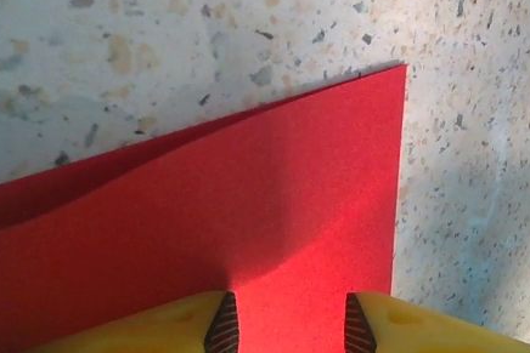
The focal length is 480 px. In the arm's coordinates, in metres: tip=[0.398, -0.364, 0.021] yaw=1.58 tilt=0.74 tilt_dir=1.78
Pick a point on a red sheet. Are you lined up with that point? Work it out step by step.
Red sheet: at (265, 204)
Going straight down, the gripper lands at: (265, 295)
Offset right in the image: about -0.001 m
Offset up in the image: about 0.022 m
Image right, in the arm's axes = (cos(yaw), sin(yaw)) = (cos(1.58), sin(1.58)) = (-0.009, 1.000)
Image up, in the arm's axes = (-sin(yaw), cos(yaw)) = (-1.000, -0.009)
Move = offset right * image right + offset up * image up = -0.001 * (-0.009, 1.000) + 0.022 * (-1.000, -0.009) = (-0.022, -0.001) m
New position = tip + move = (0.398, -0.364) + (-0.022, -0.001) = (0.376, -0.365) m
Length of the move = sqrt((-0.022)^2 + (-0.001)^2) = 0.022 m
Lined up (within 0.02 m)? 0.022 >= 0.02, so no
